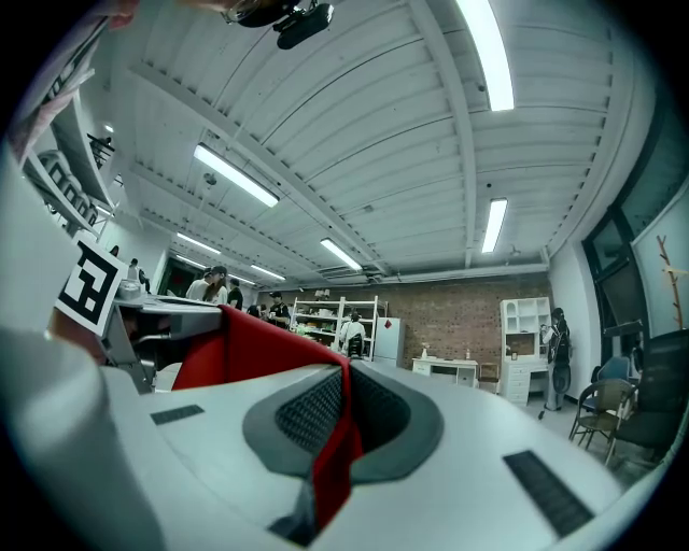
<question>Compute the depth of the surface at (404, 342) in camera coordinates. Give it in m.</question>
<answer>roughly 3.66 m</answer>
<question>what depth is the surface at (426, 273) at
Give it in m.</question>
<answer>roughly 3.56 m</answer>
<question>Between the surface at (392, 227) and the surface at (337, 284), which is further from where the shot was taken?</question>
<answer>the surface at (337, 284)</answer>
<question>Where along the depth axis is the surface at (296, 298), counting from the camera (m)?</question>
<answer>roughly 5.48 m</answer>
